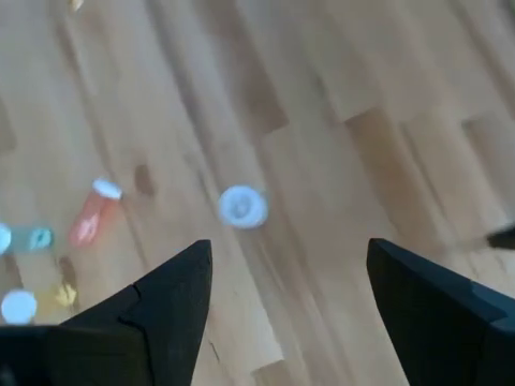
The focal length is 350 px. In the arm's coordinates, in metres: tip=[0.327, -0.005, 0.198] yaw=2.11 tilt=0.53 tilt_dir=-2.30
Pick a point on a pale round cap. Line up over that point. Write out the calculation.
Pale round cap: at (241, 199)
Going straight down, the gripper lands at: (314, 247)
Gap right in the picture ≈ -0.052 m
Gap up in the picture ≈ 0.037 m
Picture right, in the arm's axes = (cos(yaw), sin(yaw)) = (cos(2.11), sin(2.11)) = (-0.513, 0.858)
Picture up, in the arm's axes = (-sin(yaw), cos(yaw)) = (-0.858, -0.513)
Move = gap right × picture right + gap up × picture up = -0.052 × (-0.513, 0.858) + 0.037 × (-0.858, -0.513) = (-0.005, -0.064) m
Target = tip + move = (0.327, -0.005) + (-0.005, -0.064) = (0.322, -0.069) m
Length of the move = √((-0.005)² + (-0.064)²) = 0.064 m
Lined up before the move (within 0.02 m)? 0.064 ≥ 0.02, so no
